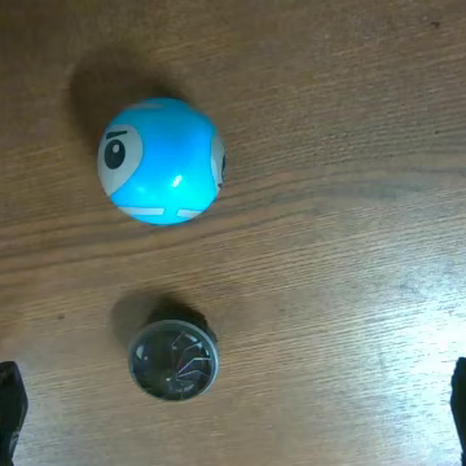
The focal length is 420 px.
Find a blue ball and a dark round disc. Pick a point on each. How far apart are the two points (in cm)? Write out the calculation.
Blue ball: pixel (162, 161), depth ≈ 17.8 cm
Dark round disc: pixel (172, 360), depth ≈ 23.8 cm
Offset across the image ≈ 10.3 cm
Depth offset = 23.8 - 17.8 = 6.0 cm
Distance = √(offset across the image² + depth offset²) = √(10.3² + 6.0²) = 11.9 cm
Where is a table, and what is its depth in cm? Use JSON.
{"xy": [237, 414], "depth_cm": 27.5}
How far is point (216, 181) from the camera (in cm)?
19.6
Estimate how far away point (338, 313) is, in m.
0.26
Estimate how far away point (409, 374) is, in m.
0.27
